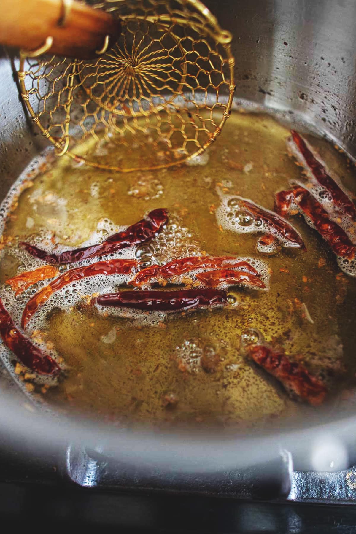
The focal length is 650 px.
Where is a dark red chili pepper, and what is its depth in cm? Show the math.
Pixel: (109, 243)
Edge pixels: (32, 255), (166, 222)
Span in pixels = √((166 - 32)² + (255 - 222)²) = 138 px
True span ≈ 7.1 cm
Depth = focal length · true span / span in pixels = 650 · 7.1 / 138 = 33.4 cm
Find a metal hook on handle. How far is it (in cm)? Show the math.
Pixel: (38, 49)
Edge pixels: (21, 57), (53, 41)
Span in pixels = √((53 - 21)² + (57 - 41)²) = 36 px
True span ≈ 1.5 cm
Depth = focal length · true span / span in pixels = 650 · 1.5 / 36 = 27.1 cm
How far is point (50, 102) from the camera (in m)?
0.374
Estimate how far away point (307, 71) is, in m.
0.382
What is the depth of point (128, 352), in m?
0.307
